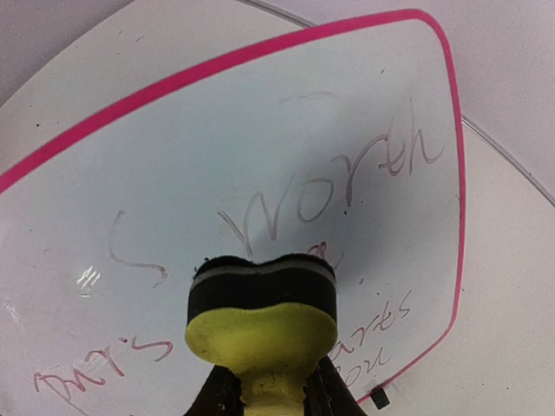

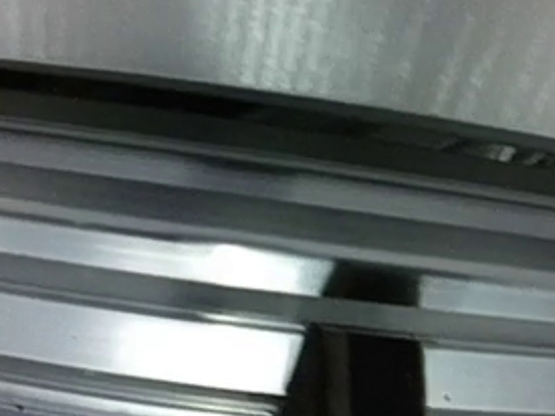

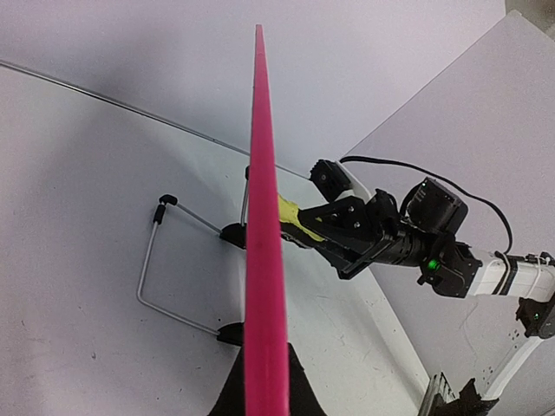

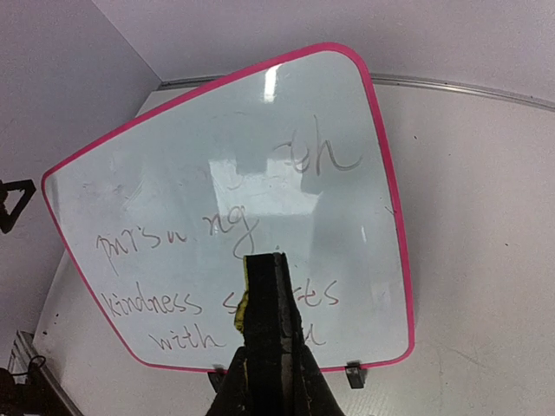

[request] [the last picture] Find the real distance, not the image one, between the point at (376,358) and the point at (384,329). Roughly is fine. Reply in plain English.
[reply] The direct distance between the point at (376,358) and the point at (384,329) works out to 39 mm.
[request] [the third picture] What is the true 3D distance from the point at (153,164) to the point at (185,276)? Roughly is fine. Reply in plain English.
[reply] From the point at (153,164) to the point at (185,276) it is 180 mm.
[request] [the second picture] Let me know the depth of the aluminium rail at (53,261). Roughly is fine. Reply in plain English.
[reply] Along the camera's viewing axis, the aluminium rail at (53,261) is 107 mm out.
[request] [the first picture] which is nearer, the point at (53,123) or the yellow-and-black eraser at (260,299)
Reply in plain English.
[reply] Of the yellow-and-black eraser at (260,299) and the point at (53,123), the one nearer the lens is the yellow-and-black eraser at (260,299).
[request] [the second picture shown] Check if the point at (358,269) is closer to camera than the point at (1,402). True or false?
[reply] True.
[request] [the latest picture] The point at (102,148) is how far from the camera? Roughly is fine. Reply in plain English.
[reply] The range from the camera to the point at (102,148) is 233 mm.
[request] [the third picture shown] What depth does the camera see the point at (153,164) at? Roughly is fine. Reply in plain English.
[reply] From the look of it, the point at (153,164) is 405 mm from the camera.
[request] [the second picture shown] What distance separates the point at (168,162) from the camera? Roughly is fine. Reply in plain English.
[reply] The depth of the point at (168,162) is 102 mm.
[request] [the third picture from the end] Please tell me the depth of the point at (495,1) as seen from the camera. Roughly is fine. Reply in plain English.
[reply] Relative to the camera, the point at (495,1) sits at a depth of 83 mm.
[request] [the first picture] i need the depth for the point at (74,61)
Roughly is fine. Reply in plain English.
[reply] The camera sees the point at (74,61) at a depth of 424 mm.
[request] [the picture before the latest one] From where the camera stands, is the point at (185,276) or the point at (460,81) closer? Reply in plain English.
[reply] Depth-wise, of the point at (185,276) and the point at (460,81), the nearer is the point at (185,276).
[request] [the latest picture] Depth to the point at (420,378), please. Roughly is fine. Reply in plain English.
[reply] The point at (420,378) has a depth from the camera of 248 mm.
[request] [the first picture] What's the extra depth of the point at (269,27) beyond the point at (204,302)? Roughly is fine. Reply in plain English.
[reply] The additional distance from the camera to the point at (269,27), beyond the point at (204,302), is 375 mm.
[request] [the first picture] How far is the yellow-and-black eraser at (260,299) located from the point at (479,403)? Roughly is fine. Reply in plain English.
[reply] The real-world distance between the yellow-and-black eraser at (260,299) and the point at (479,403) is approximately 357 mm.
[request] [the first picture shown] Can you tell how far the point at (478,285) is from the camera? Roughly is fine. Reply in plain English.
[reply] The range from the camera to the point at (478,285) is 286 mm.
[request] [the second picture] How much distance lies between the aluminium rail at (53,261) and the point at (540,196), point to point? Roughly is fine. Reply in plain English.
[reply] Between the aluminium rail at (53,261) and the point at (540,196), the distance is 78 mm.
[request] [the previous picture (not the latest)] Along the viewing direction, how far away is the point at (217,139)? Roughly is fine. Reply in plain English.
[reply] The point at (217,139) sits 655 mm from the camera.
